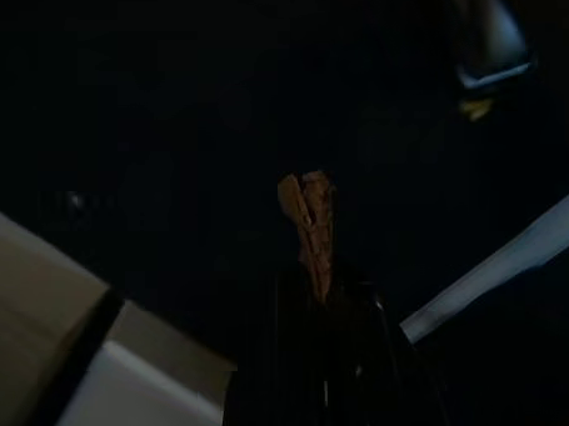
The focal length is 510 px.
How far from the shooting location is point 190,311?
85.2 centimetres

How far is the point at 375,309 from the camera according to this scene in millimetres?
89

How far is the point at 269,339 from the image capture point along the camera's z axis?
0.275 feet

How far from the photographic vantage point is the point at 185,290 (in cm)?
84.2
